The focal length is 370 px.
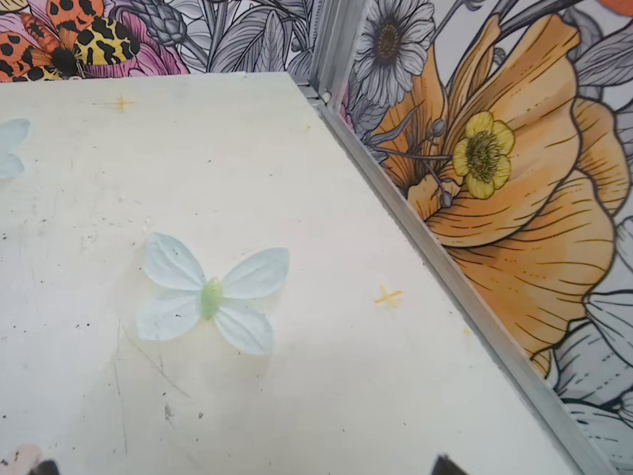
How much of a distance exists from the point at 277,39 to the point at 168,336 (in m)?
0.376

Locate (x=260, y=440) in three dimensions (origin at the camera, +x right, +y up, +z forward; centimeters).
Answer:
(-2.9, -9.8, 18.0)

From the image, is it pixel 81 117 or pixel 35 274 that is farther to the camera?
pixel 81 117

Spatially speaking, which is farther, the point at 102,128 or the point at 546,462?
the point at 102,128

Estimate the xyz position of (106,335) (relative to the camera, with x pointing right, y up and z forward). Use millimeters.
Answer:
(-123, -53, 192)

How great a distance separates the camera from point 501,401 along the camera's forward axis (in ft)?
0.773

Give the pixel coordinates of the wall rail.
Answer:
[469,287]

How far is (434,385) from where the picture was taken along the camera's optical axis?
230 mm

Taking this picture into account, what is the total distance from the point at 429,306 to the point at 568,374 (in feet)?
0.412

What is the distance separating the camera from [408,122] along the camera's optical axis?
41.4 cm

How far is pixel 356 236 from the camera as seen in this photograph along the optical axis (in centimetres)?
29.8

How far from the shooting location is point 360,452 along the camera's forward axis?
0.191 meters

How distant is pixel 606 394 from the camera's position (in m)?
0.287

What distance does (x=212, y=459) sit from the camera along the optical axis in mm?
168

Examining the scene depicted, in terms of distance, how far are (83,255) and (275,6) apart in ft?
1.130

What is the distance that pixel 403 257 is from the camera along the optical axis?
294 mm

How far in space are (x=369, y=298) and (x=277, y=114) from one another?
8.44 inches

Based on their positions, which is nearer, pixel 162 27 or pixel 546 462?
pixel 546 462
